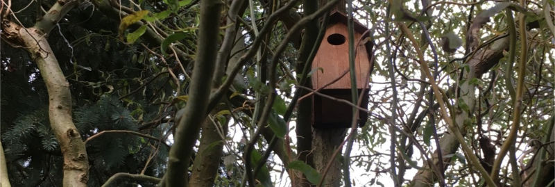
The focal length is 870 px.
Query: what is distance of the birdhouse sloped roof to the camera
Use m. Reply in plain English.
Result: Close to 2.1 m.
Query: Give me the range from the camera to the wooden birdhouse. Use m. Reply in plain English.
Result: Roughly 2.0 m.
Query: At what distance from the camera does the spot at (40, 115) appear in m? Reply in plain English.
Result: I'd say 2.3 m.
